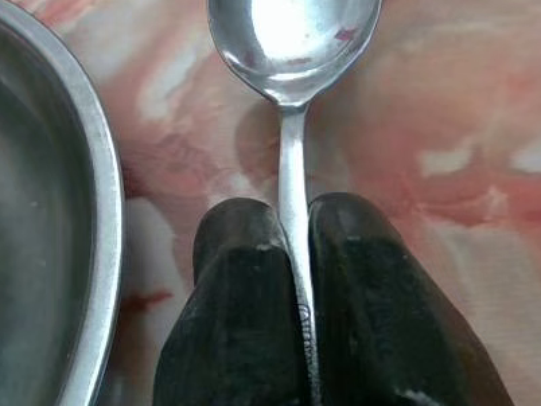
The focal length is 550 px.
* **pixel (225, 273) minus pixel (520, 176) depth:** -6.6 cm
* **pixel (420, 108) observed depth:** 14.9 cm
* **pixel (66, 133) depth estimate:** 12.4 cm
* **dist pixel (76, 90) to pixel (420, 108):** 8.9 cm
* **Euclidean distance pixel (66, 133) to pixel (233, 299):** 7.7 cm
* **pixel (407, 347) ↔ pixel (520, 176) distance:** 9.2 cm
